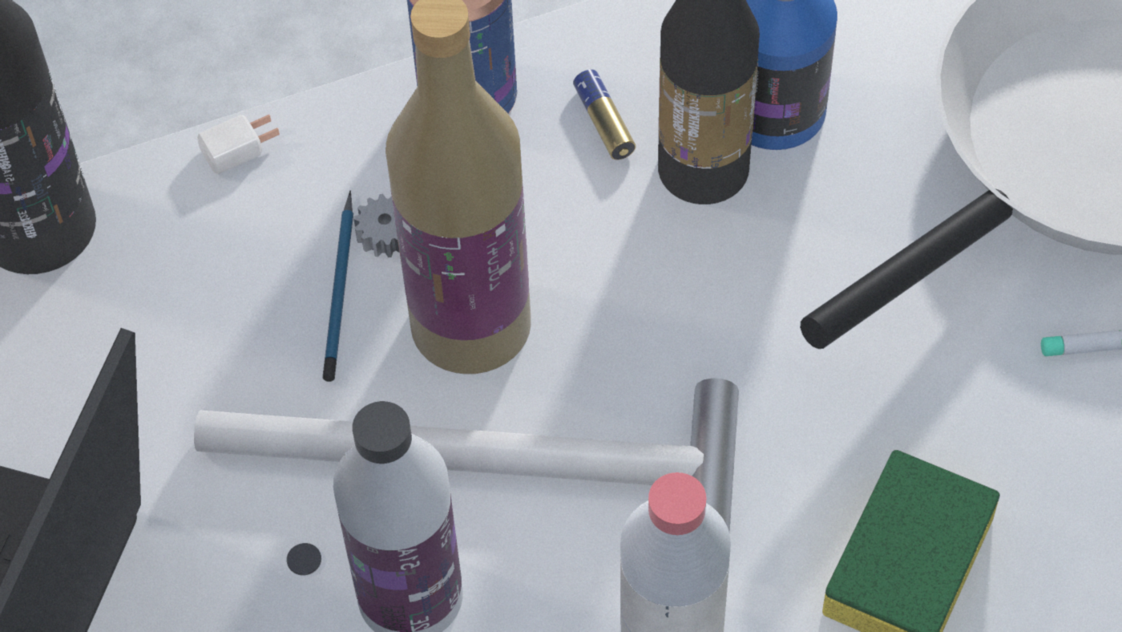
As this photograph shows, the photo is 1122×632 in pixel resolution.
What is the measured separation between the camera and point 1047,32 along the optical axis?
1.61 meters

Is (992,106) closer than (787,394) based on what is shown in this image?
No

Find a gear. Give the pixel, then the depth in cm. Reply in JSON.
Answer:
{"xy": [377, 226], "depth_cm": 152.0}

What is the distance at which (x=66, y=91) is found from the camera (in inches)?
104.64

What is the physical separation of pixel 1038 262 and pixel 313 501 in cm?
48.1

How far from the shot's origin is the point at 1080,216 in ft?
5.00

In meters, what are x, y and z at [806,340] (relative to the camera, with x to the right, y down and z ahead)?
(0.146, 0.015, 1.419)

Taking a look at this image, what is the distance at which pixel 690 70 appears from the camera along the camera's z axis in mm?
1427

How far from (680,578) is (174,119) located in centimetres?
150.2

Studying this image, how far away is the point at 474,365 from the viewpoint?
1.47 m

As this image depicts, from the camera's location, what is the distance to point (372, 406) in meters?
1.24

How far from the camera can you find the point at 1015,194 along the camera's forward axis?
1535mm

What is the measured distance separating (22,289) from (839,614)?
0.56 m

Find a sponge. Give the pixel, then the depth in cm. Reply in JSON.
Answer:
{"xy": [910, 548], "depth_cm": 137.0}

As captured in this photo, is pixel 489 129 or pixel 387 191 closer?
pixel 489 129

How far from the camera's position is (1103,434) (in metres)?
1.44

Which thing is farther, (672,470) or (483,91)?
(672,470)

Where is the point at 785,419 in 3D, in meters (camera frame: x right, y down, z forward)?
(0.137, 0.063, 1.454)

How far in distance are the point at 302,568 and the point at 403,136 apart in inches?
10.70
